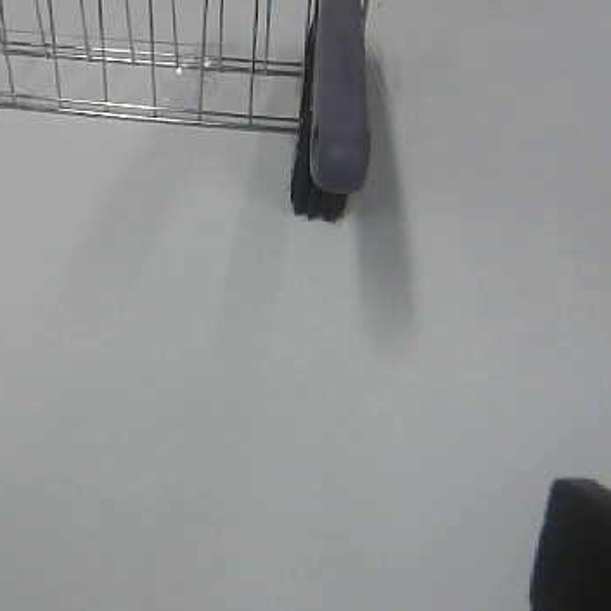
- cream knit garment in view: no
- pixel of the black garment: not visible
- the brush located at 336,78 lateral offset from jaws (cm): 7.3 right
